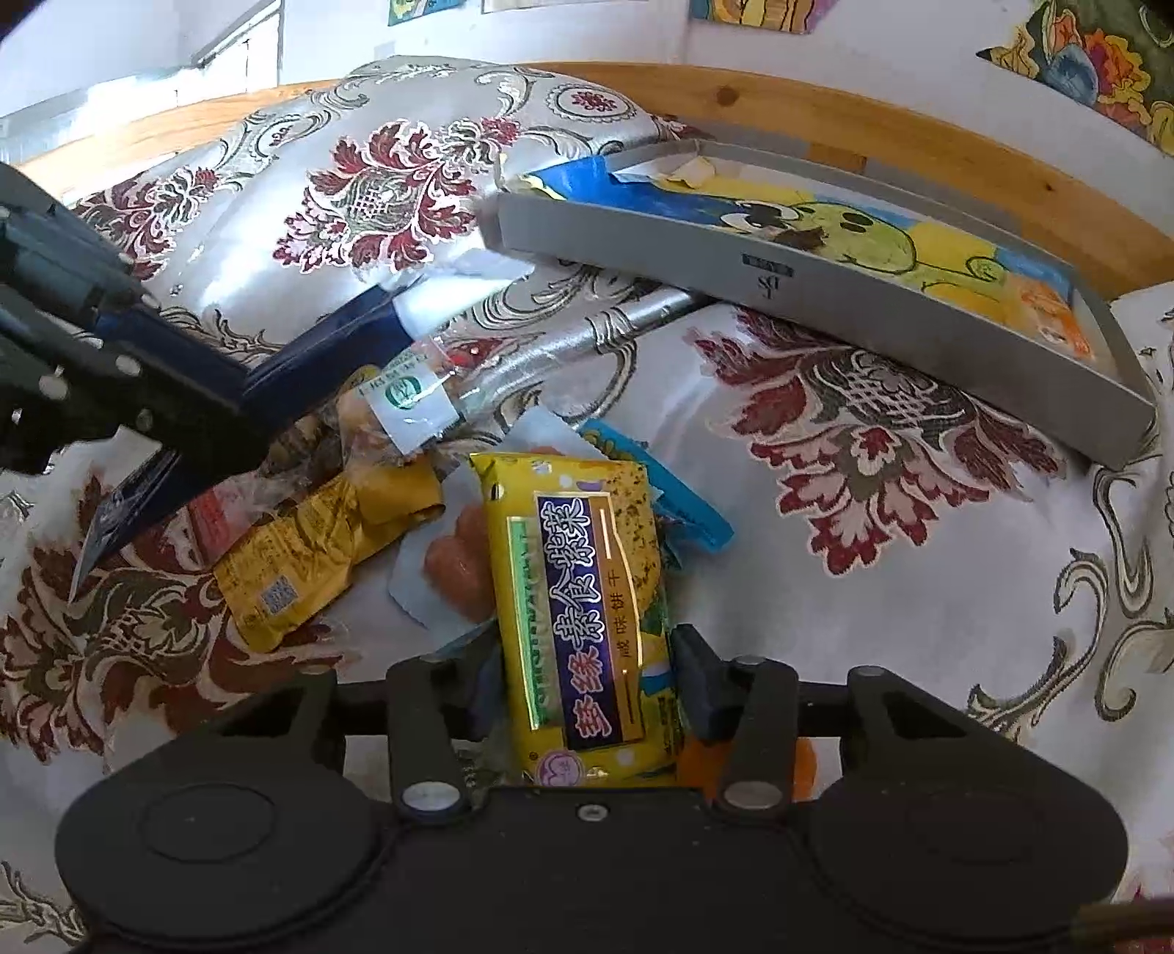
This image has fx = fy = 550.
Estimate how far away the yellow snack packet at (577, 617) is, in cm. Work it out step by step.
True size ≈ 4.2 cm
Edges: (500, 629), (663, 604)
Apparent size = √((663 - 500)² + (629 - 604)²) = 165 px
Depth = focal length · true size / apparent size = 550 · 4.2 / 165 = 14.0 cm
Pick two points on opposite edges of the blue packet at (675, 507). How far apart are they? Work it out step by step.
True size ≈ 5.5 cm
Edges: (619, 431), (710, 553)
Apparent size = √((710 - 619)² + (553 - 431)²) = 152 px
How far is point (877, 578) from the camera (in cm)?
15.4
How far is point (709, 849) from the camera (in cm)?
4.7
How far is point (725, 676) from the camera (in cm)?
10.2
